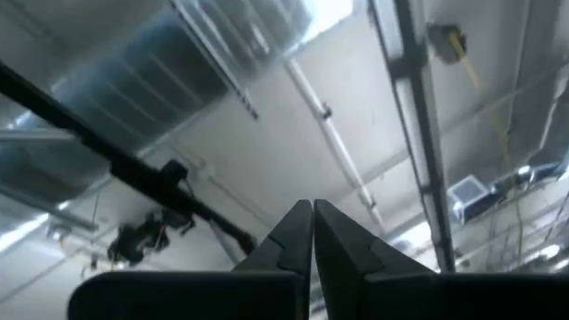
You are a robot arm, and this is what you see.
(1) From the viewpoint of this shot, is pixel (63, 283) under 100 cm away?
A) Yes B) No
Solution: B) No
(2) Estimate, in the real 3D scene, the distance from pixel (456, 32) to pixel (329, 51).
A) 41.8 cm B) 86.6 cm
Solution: B) 86.6 cm
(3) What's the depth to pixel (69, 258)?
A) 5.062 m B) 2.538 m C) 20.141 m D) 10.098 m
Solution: B) 2.538 m
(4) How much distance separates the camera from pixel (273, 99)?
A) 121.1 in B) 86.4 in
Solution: B) 86.4 in
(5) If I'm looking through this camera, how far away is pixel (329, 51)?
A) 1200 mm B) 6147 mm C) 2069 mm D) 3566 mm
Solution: C) 2069 mm
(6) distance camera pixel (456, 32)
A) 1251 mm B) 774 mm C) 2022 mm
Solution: C) 2022 mm
